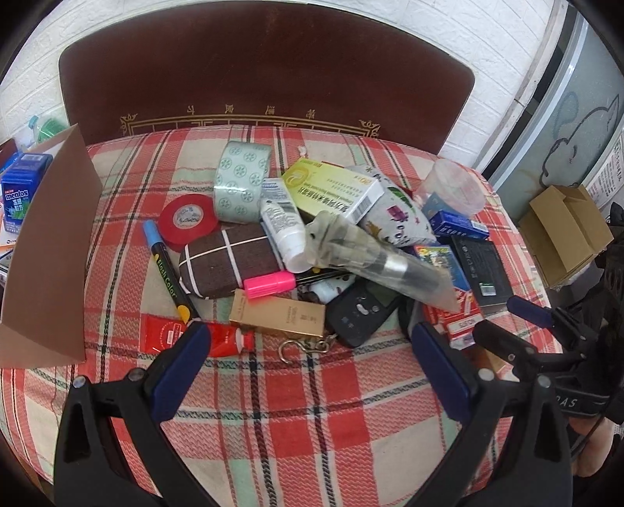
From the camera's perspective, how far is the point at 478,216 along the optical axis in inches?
14.61

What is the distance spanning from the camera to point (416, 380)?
19.7 cm

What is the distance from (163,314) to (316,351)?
0.478 ft

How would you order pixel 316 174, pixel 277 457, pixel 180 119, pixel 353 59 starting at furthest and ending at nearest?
pixel 180 119, pixel 353 59, pixel 316 174, pixel 277 457

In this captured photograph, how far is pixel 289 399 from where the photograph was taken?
173mm

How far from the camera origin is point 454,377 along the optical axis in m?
0.067

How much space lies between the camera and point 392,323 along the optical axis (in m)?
0.230

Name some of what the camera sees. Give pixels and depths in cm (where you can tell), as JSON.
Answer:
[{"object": "plaid tablecloth", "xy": [296, 421], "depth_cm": 16.3}, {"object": "brown checked pouch", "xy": [228, 261], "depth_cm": 19.7}, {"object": "gold box", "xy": [278, 314], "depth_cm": 19.5}, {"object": "dark wooden headboard", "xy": [265, 74], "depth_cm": 30.9}, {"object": "pink marker", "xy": [269, 280], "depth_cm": 19.4}, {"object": "cardboard box", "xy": [565, 233]}]

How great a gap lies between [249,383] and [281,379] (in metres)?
0.027

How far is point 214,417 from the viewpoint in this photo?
0.150 metres

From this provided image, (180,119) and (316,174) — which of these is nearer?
(316,174)

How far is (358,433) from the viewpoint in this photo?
0.161 metres

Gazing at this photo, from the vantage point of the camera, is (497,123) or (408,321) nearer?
(408,321)

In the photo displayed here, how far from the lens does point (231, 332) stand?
0.599ft

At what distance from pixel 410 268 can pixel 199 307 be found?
0.192 m

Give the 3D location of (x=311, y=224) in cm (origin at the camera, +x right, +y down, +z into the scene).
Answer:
(-0.1, -2.4, 19.4)

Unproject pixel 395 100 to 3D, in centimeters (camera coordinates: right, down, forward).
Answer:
(15.7, -29.3, 36.8)

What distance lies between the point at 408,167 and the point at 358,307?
0.299 metres
